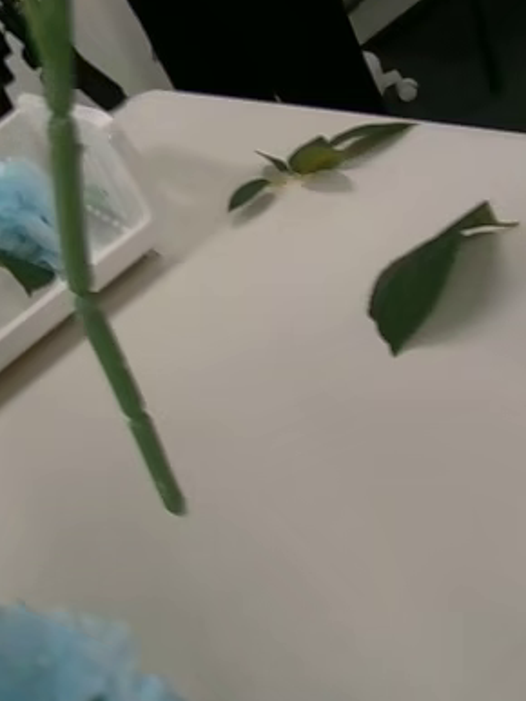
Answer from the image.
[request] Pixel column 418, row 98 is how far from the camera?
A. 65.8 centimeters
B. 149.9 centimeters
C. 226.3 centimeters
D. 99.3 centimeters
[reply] C.
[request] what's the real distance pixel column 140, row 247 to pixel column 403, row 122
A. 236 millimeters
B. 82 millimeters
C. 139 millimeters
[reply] A.
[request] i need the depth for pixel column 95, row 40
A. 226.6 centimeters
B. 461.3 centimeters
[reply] A.
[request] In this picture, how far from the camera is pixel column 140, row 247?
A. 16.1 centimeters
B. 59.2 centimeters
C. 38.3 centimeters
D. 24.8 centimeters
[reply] B.
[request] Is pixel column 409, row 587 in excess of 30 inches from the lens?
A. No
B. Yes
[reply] A.
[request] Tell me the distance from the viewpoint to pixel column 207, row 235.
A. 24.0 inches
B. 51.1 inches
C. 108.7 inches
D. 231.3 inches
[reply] A.
